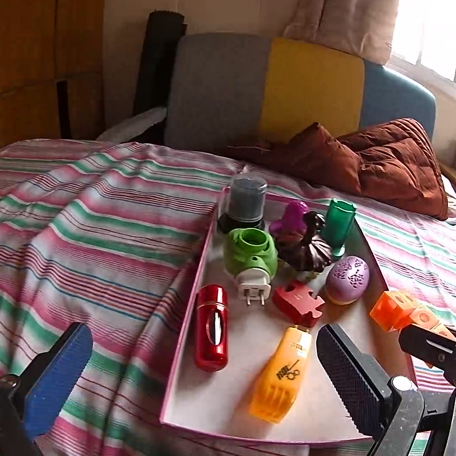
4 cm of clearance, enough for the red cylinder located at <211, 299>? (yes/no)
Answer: Yes
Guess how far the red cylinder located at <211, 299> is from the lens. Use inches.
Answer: 8 in
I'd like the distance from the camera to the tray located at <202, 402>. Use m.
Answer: 0.17 m
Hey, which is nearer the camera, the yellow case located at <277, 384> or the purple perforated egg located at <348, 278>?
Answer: The yellow case
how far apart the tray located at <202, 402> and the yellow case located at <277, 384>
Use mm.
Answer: 55 mm
